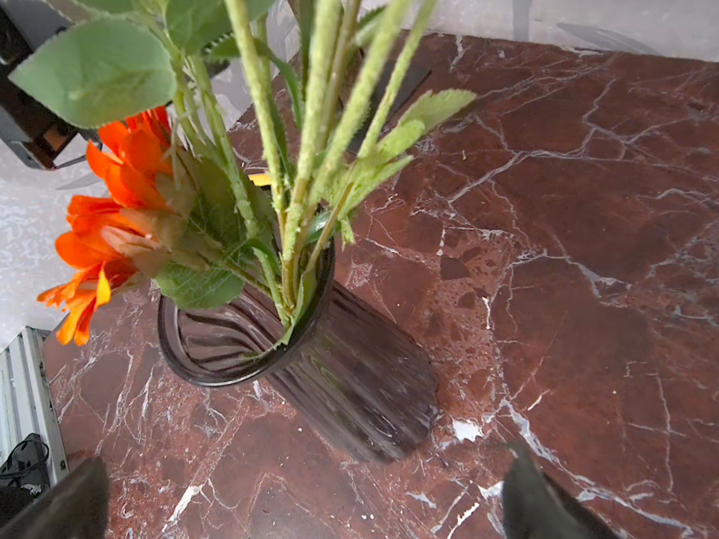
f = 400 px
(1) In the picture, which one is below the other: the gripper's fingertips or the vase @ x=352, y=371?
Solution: the gripper's fingertips
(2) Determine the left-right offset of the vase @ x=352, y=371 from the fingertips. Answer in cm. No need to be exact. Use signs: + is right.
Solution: +3
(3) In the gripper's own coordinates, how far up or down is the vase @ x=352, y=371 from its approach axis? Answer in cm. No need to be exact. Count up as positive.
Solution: -7
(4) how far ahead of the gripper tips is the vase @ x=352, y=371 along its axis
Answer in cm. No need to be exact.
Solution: 11
